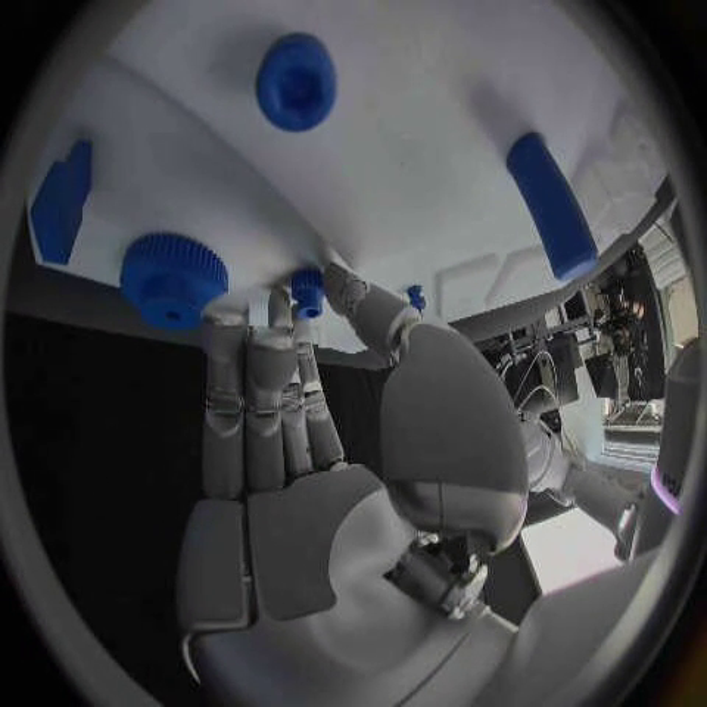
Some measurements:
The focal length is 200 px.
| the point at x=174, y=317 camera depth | 84mm |
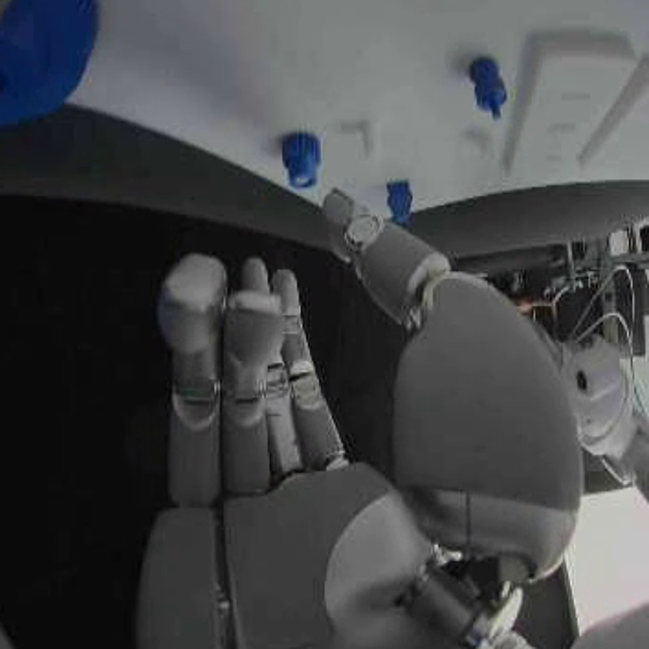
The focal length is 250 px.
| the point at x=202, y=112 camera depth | 95mm |
